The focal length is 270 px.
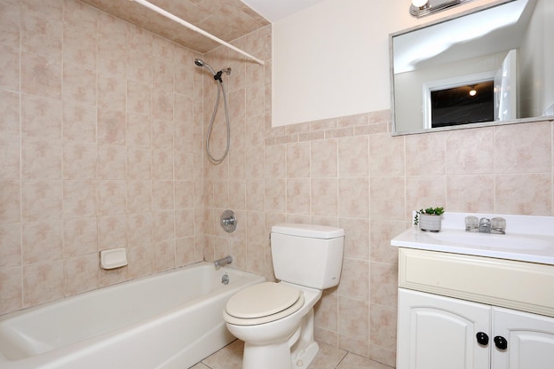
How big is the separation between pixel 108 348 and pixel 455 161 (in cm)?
181

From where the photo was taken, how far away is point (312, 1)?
1745 mm

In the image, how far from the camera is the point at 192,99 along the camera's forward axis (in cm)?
233

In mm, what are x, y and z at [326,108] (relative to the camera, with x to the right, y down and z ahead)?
(316, -486, 1746)

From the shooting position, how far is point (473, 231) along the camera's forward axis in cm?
127

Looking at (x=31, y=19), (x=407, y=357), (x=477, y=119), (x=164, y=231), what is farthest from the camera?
(x=164, y=231)

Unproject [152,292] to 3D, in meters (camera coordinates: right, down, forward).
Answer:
(-0.89, 0.77, 1.95)

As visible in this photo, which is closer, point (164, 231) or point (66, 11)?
point (66, 11)

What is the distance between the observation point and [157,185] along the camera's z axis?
2.10 metres

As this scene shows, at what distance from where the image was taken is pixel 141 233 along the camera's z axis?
200 centimetres

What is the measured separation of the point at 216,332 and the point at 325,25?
2033mm

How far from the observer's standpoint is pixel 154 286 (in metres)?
1.96

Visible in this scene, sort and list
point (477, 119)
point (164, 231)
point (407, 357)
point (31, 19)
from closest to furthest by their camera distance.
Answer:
point (407, 357) < point (477, 119) < point (31, 19) < point (164, 231)

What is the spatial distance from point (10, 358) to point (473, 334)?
75.0 inches

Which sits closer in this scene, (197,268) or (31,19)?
(31,19)

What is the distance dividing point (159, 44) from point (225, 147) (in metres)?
0.91

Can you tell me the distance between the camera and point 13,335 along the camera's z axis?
1.36m

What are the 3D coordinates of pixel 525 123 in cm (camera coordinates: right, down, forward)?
(110, -27, 120)

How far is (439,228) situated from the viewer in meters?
1.29

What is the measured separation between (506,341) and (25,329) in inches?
83.7

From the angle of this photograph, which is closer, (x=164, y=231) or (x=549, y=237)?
(x=549, y=237)

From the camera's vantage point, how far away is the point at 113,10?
179cm

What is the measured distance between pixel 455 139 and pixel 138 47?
6.98 ft
